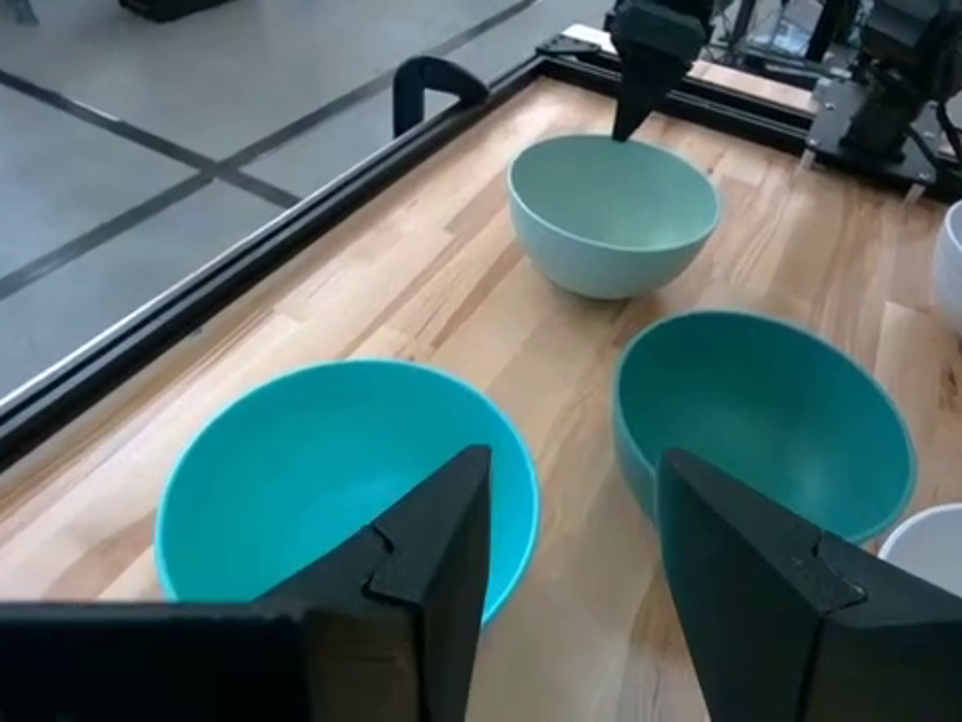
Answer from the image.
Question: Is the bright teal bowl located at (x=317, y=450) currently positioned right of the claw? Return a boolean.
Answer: False

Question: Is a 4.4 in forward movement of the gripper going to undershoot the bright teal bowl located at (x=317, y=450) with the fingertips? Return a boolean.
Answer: True

